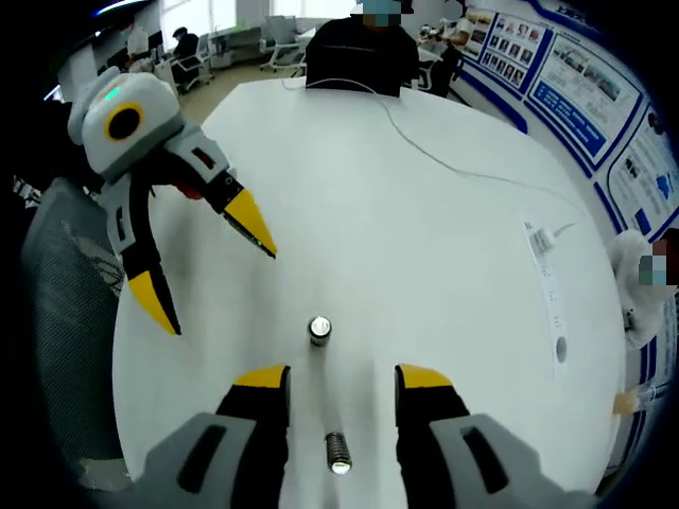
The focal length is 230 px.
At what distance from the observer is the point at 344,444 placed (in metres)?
0.121

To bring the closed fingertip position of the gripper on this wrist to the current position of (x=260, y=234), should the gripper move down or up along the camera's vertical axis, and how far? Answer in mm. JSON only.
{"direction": "up", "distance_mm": 80}

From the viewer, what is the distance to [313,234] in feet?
0.745

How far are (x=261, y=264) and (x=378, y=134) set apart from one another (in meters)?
0.282

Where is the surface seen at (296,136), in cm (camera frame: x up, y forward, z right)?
(19.6, 30.4, -7.3)

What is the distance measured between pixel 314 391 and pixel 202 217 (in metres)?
0.223

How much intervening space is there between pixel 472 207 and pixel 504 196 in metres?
0.105

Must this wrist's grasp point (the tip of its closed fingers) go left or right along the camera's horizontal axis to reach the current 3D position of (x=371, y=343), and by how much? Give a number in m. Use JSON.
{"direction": "right", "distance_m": 0.021}

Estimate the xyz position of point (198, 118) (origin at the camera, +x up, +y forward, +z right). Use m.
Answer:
(1.542, 1.643, -1.543)

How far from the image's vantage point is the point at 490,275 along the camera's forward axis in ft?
0.755

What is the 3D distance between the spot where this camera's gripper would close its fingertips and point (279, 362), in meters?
0.076

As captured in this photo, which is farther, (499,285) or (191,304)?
(499,285)

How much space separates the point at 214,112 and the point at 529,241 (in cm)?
64.6

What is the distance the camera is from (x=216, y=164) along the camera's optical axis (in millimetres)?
125

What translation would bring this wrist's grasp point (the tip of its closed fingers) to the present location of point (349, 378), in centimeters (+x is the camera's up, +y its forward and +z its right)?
(-3.5, 4.5, 0.1)

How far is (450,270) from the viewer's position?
0.741ft

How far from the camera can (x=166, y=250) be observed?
200mm

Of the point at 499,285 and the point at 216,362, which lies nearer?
the point at 216,362

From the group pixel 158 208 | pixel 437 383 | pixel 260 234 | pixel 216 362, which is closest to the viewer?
pixel 437 383

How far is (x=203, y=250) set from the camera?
20.6 cm

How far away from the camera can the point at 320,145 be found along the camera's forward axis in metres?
0.295

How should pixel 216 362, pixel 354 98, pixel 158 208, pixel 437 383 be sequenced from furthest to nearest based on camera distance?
pixel 354 98
pixel 158 208
pixel 216 362
pixel 437 383

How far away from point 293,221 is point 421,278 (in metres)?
0.147

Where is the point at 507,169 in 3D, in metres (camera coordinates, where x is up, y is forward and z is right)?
(0.200, 0.353, 0.352)

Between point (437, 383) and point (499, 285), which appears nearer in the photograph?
point (437, 383)

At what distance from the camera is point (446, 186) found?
11.29 inches
